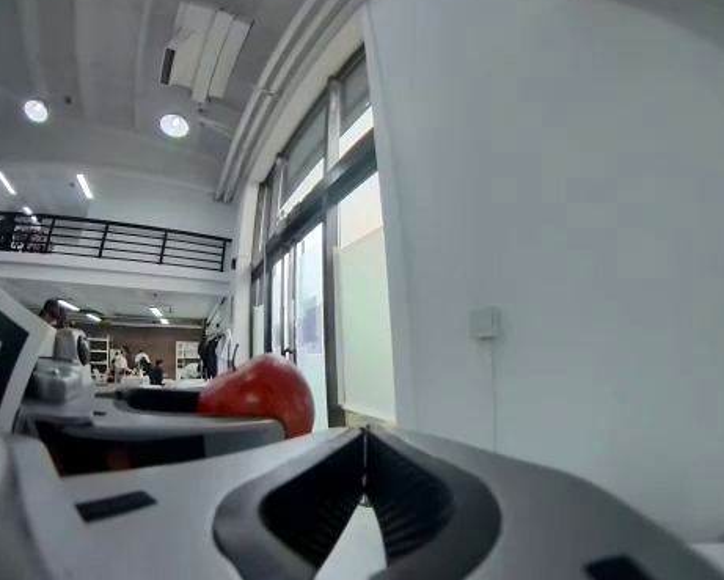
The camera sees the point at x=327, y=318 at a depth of 1.8 m.
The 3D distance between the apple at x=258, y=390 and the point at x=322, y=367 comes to 1.9 m.
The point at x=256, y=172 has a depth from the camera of 4.0 m.
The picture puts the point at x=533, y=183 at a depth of 0.6 m.
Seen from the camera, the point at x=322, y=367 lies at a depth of 1.9 m.
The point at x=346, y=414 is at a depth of 1.6 m.
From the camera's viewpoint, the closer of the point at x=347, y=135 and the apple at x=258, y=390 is the apple at x=258, y=390.
